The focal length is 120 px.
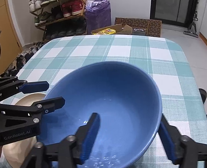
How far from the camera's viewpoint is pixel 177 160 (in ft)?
0.178

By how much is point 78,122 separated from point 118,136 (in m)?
0.074

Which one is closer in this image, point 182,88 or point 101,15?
point 182,88

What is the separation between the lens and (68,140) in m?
0.078

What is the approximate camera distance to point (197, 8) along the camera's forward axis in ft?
3.533

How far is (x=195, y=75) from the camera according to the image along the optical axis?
0.850m

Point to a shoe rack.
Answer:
[59, 2]

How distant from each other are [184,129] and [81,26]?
4.099 ft

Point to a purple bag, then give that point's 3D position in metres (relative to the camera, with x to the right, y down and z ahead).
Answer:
(98,11), at (-0.068, -0.594, 0.845)

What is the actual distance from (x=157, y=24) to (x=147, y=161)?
4.023 feet

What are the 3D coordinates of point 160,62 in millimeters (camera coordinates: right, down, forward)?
(179, -69, 339)

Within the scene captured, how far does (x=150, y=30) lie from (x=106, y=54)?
90.7 cm

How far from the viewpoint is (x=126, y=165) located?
7.8cm

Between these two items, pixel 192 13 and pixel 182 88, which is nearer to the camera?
pixel 182 88

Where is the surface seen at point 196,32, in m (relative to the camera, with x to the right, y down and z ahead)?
(1.484, -0.897, 1.344)

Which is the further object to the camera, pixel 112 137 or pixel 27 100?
pixel 27 100

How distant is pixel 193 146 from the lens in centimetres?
5.4

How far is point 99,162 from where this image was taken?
0.130 metres

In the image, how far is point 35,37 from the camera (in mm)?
1616
